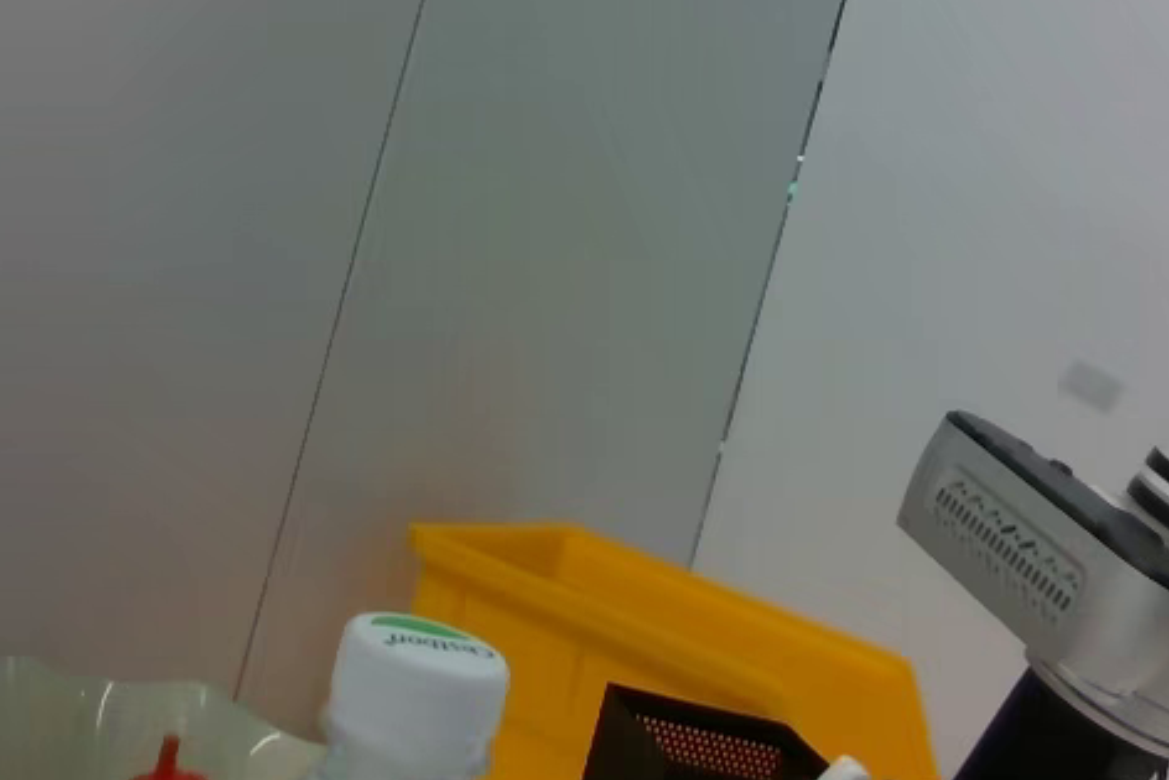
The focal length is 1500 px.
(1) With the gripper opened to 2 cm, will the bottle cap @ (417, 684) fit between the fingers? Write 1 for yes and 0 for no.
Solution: 0
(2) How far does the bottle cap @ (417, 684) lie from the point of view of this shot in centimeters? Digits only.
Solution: 26.7
